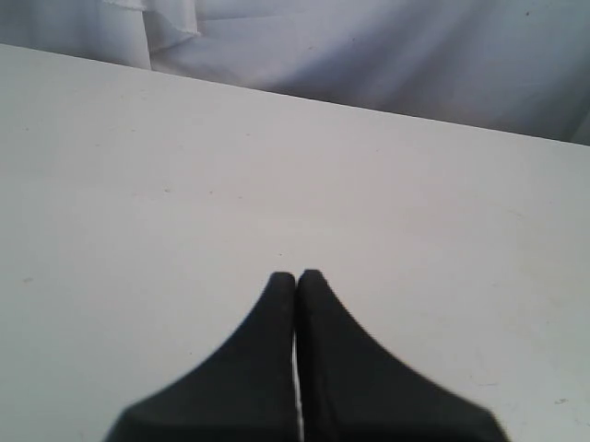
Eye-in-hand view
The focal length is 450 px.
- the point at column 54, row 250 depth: 36.6 centimeters
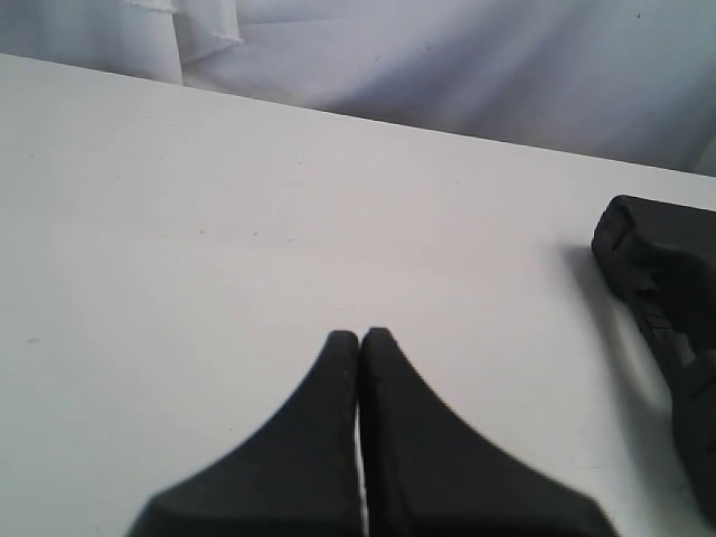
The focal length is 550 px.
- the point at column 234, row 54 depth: 84.6 centimeters
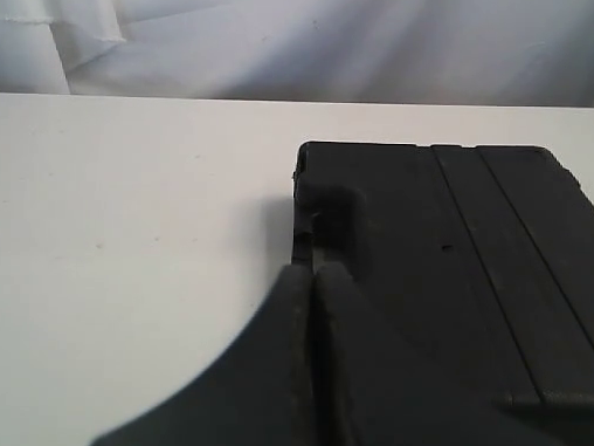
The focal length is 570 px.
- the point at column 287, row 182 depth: 54.0 centimeters
